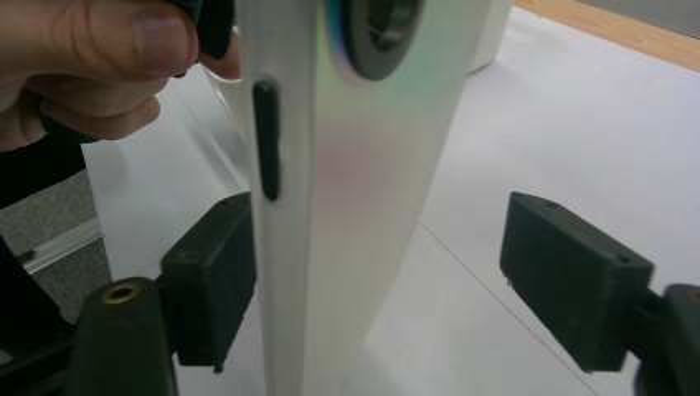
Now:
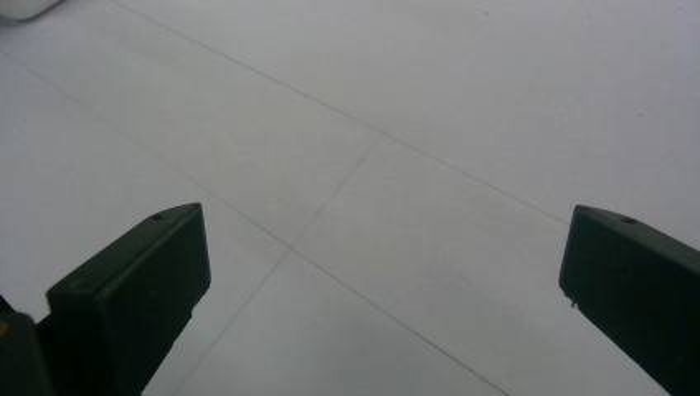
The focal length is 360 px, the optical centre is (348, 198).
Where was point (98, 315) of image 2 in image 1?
on the gripper
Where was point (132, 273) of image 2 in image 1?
on the gripper
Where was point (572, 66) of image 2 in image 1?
out of view
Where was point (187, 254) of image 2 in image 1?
on the gripper
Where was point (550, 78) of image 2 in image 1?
out of view
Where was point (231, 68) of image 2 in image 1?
[515, 329]
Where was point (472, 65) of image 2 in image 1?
out of view
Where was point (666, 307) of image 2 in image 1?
on the gripper
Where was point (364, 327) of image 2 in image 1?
out of view
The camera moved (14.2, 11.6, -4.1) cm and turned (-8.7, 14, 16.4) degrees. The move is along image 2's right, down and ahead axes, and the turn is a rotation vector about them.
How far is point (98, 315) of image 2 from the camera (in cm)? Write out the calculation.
Same point in image 1: it moves with the camera, so can't triangulate
Depth by eye ≈ 5.6 cm
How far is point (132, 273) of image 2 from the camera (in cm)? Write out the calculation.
Same point in image 1: it moves with the camera, so can't triangulate
Depth by eye ≈ 6.3 cm
